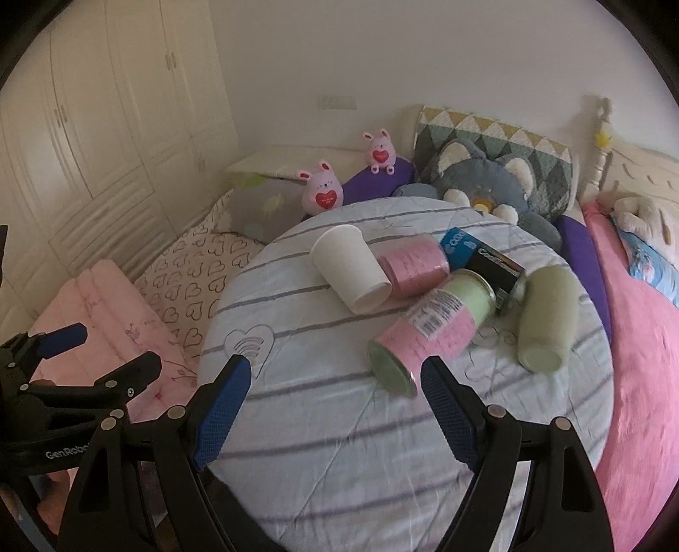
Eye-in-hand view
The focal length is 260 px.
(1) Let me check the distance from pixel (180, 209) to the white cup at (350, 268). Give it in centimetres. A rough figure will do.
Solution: about 178 cm
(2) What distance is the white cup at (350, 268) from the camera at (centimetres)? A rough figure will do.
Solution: about 28 cm
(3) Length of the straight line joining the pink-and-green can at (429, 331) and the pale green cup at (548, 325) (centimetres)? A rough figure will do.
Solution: about 13 cm
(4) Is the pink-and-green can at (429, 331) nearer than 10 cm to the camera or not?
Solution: no
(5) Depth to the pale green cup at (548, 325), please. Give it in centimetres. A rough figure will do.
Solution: about 19 cm
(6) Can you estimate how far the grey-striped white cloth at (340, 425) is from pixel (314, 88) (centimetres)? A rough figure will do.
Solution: about 154 cm
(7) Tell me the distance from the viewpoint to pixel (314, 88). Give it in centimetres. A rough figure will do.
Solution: about 113 cm
